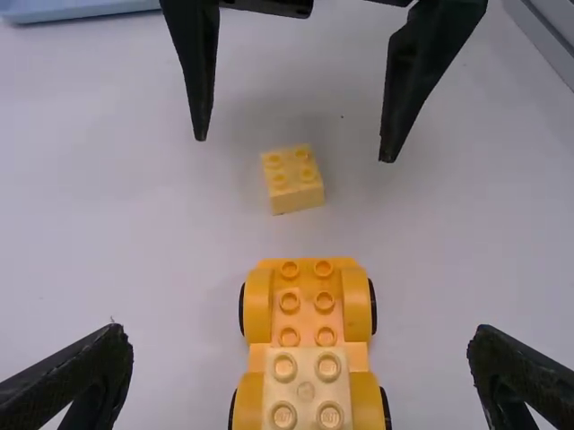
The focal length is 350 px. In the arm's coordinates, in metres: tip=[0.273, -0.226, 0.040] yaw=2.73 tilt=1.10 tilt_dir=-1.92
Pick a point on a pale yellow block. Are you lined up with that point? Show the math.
Pale yellow block: pixel (306, 380)
Spot straight below the gripper: (310, 376)
Error right in the image ≈ -0.002 m
Error up in the image ≈ -0.001 m
Image right, in the arm's axes = (cos(yaw), sin(yaw)) = (cos(2.73), sin(2.73)) = (-0.916, 0.400)
Image up, in the arm's axes = (-sin(yaw), cos(yaw)) = (-0.400, -0.916)
Move = error right × image right + error up × image up = -0.002 × (-0.916, 0.400) + (-0.001) × (-0.400, -0.916) = (0.002, 0.000) m
Goal = tip + move = (0.273, -0.226) + (0.002, 0.000) = (0.275, -0.226) m
Length of the move = √(0.002² + 0.000²) = 0.002 m
Lined up (within 0.02 m)? 0.002 < 0.02, so yes
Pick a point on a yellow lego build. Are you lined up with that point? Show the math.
Yellow lego build: pixel (293, 181)
Spot straight below the gripper: (310, 376)
Error right in the image ≈ -0.008 m
Error up in the image ≈ 0.111 m
Image right, in the arm's axes = (cos(yaw), sin(yaw)) = (cos(2.73), sin(2.73)) = (-0.916, 0.400)
Image up, in the arm's axes = (-sin(yaw), cos(yaw)) = (-0.400, -0.916)
Move = error right × image right + error up × image up = -0.008 × (-0.916, 0.400) + 0.111 × (-0.400, -0.916) = (-0.037, -0.105) m
Goal = tip + move = (0.273, -0.226) + (-0.037, -0.105) = (0.236, -0.331) m
Length of the move = √((-0.037)² + (-0.105)²) = 0.111 m
Lined up (within 0.02 m)? 0.111 ≥ 0.02, so no
